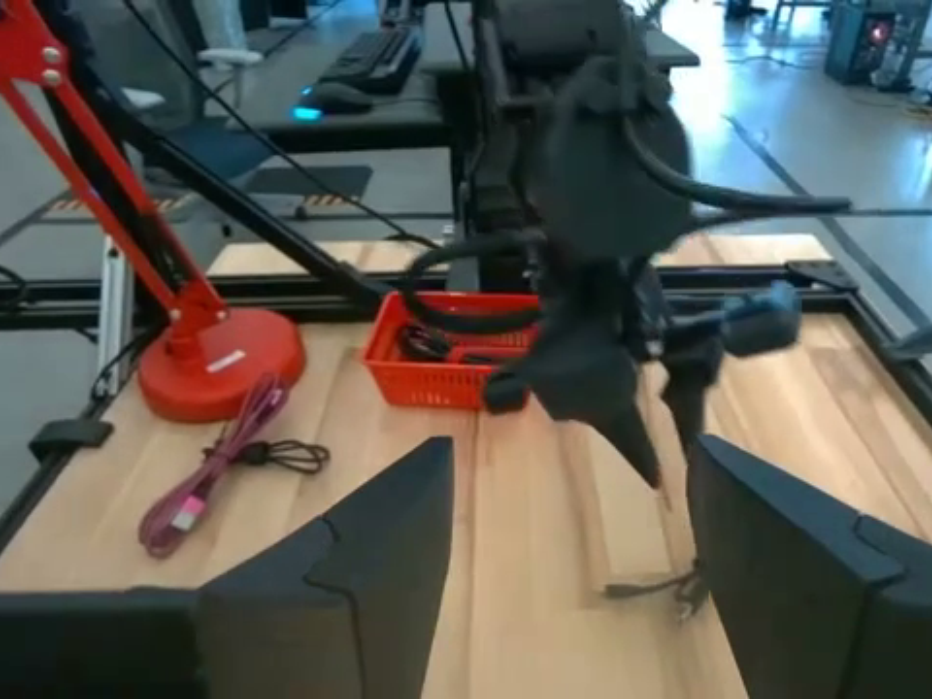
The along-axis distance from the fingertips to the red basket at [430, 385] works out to 39.1 centimetres.
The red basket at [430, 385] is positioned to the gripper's left.
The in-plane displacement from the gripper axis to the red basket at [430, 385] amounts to 8.4 centimetres to the left and 15.6 centimetres down.
